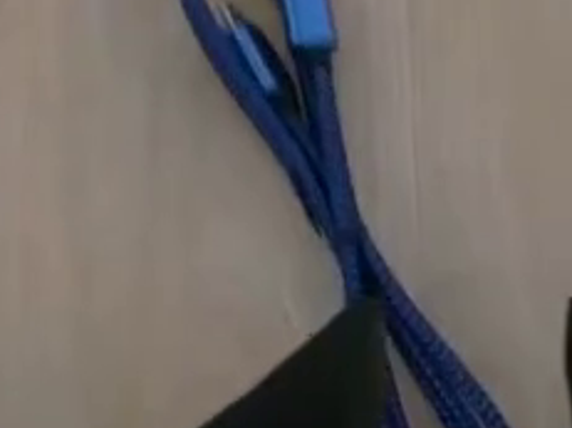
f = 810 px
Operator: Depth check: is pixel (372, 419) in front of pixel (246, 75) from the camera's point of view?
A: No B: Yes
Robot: B
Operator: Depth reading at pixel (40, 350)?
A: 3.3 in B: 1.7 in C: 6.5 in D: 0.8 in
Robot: C
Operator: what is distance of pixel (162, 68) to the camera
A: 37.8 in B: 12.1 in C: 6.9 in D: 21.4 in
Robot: C
